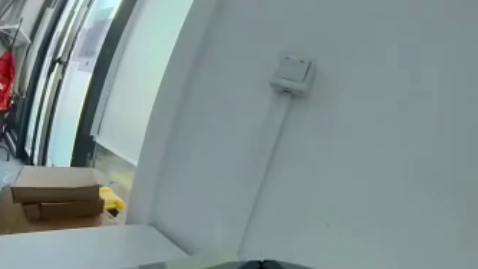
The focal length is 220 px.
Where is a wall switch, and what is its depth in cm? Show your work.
Pixel: (293, 75)
Opposite edges: (275, 70), (312, 79)
Apparent span = sqrt((312 - 275)**2 + (79 - 70)**2) = 38 px
Real span ~ 8.3 cm
Distance = focal length * real span / apparent span = 220 * 8.3 / 38 = 48.1 cm
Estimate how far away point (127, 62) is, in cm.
115.4
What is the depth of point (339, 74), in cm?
45.2
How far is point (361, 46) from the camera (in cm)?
43.5
